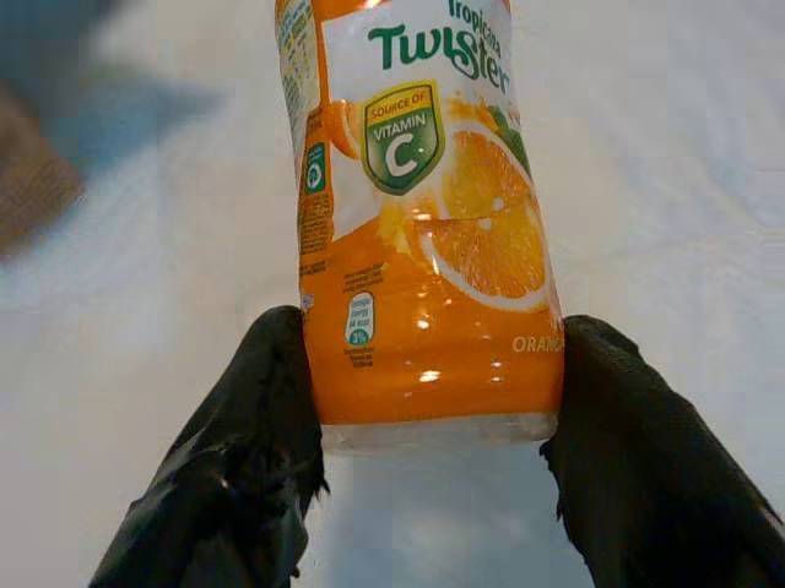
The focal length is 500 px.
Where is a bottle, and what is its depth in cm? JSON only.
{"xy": [425, 246], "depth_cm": 8.0}
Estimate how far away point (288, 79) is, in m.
0.10
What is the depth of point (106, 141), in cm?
22.5
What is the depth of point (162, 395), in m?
0.17
